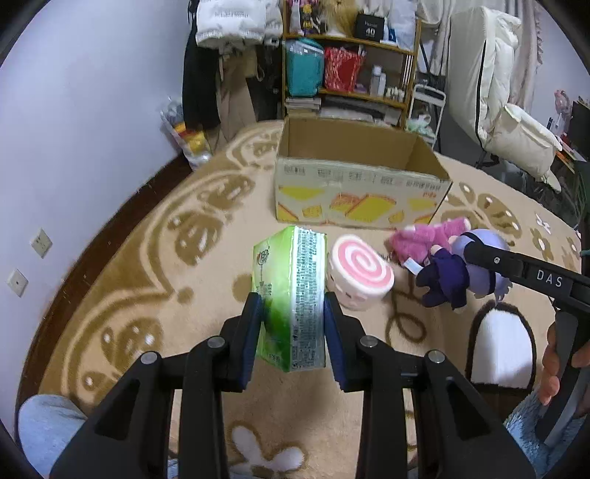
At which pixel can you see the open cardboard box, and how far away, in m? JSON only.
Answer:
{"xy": [353, 185], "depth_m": 0.274}

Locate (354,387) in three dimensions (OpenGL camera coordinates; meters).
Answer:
(0.021, -0.049, -0.062)

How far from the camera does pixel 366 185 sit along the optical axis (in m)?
0.27

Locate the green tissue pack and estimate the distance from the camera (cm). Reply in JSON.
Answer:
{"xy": [288, 294], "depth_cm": 10.3}

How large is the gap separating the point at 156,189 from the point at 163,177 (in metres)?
0.09

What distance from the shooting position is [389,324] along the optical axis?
0.24 metres

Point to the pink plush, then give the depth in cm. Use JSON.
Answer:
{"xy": [423, 239], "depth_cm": 26.0}

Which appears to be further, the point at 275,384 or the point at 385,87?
the point at 385,87

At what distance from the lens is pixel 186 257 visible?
0.996 feet

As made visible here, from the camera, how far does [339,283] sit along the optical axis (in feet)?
0.77

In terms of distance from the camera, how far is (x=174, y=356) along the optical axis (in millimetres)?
69

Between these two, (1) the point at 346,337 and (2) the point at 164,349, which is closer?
(1) the point at 346,337

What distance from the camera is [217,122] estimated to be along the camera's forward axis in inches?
41.23

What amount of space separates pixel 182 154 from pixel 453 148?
185.0cm

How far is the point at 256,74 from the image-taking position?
3.249ft

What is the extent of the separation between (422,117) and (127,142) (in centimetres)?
156.0

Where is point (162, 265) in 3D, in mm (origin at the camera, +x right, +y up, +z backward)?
(-189, -36, -292)

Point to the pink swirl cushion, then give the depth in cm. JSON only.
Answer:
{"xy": [358, 275], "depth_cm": 22.4}

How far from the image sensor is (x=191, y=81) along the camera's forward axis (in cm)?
81.9

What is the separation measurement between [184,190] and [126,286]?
22.3 cm

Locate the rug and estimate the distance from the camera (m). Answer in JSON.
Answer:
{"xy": [155, 280], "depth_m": 0.275}

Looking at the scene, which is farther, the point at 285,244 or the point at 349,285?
the point at 349,285
